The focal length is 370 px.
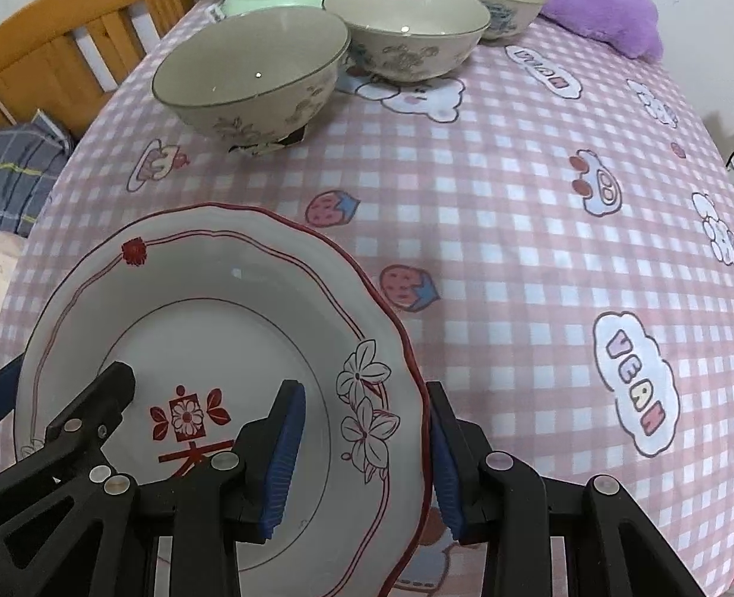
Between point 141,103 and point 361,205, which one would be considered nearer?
point 361,205

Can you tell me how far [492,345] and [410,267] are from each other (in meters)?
0.06

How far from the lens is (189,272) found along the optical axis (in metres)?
0.14

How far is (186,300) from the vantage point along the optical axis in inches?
5.50

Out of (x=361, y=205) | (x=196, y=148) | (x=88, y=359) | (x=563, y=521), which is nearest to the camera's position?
(x=563, y=521)

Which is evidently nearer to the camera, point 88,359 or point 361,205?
point 88,359

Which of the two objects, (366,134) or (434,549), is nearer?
(434,549)

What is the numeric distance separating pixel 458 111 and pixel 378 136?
7.1 cm

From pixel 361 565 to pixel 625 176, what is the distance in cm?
31.3

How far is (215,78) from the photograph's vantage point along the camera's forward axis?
8.20 inches

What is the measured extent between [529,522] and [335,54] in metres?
0.21

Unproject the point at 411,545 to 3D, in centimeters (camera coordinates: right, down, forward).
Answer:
(1.3, 6.9, 8.5)

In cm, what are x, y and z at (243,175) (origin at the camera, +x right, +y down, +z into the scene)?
(-8.2, -8.2, 22.5)

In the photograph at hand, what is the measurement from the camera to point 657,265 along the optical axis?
20.2 cm

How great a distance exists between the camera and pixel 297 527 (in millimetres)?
115

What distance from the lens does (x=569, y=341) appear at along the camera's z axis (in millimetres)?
183

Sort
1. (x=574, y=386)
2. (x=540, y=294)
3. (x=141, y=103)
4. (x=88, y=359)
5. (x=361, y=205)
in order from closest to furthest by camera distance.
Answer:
(x=88, y=359) < (x=574, y=386) < (x=540, y=294) < (x=361, y=205) < (x=141, y=103)

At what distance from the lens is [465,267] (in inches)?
7.87

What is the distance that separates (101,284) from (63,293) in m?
0.02

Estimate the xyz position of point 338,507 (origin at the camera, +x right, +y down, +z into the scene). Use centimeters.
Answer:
(-1.0, 7.1, 11.0)

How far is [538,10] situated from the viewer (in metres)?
0.24

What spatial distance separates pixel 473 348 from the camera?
0.18 metres

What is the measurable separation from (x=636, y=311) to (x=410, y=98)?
0.741 ft
